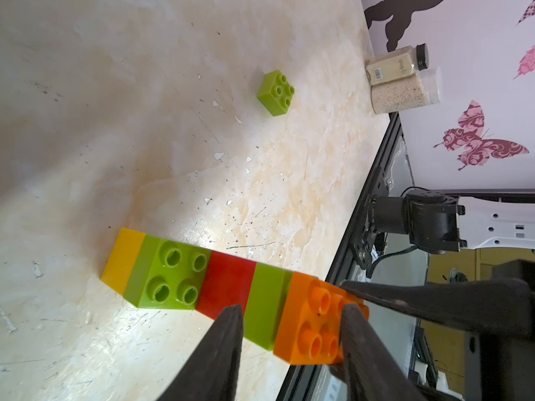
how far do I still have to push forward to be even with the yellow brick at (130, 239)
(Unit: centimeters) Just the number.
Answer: 5.8
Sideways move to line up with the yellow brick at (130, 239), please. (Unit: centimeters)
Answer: 9.4 to the left
